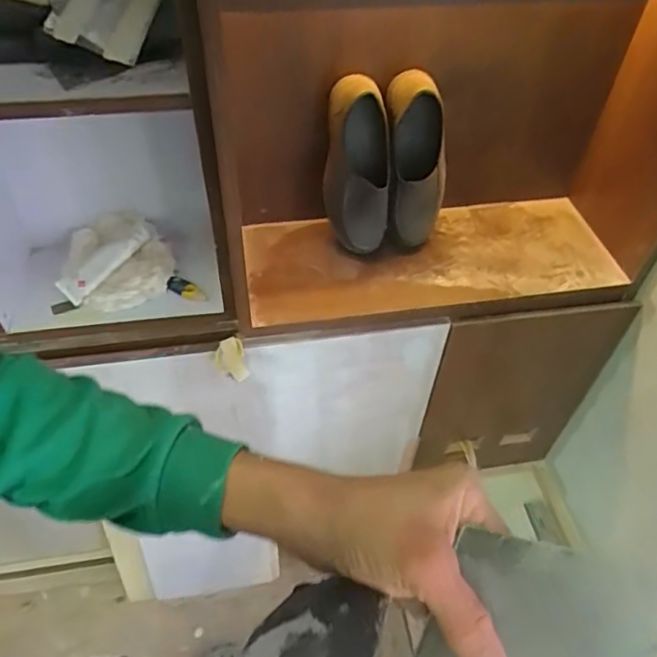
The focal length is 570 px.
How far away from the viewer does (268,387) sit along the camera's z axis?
3.085 ft

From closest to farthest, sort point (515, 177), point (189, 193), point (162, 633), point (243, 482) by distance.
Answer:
1. point (243, 482)
2. point (189, 193)
3. point (515, 177)
4. point (162, 633)

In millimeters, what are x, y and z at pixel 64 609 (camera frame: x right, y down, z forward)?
(-611, 650, 1318)

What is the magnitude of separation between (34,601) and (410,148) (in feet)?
4.248

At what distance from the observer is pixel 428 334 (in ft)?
3.109

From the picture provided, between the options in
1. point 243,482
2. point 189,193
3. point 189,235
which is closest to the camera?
point 243,482

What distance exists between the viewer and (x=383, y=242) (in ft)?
3.296

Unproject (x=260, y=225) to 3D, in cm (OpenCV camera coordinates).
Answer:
(-12.7, -19.1, 105.5)

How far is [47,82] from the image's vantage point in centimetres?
64.1

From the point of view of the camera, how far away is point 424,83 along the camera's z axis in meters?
0.840

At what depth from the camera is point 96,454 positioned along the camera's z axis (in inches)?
12.14

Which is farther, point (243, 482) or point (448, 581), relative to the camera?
point (243, 482)

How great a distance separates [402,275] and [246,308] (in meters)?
0.271

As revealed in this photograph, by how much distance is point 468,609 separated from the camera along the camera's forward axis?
0.829 feet

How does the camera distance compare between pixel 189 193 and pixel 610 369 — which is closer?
pixel 189 193

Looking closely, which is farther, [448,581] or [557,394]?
[557,394]

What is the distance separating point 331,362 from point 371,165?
1.113ft

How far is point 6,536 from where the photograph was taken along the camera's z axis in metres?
1.317

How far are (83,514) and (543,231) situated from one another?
37.51 inches

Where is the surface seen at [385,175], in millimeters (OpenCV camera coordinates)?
(97, -262, 974)

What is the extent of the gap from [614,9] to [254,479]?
3.100 ft

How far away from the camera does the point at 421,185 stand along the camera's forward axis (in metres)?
0.933

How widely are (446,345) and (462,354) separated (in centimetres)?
5.1
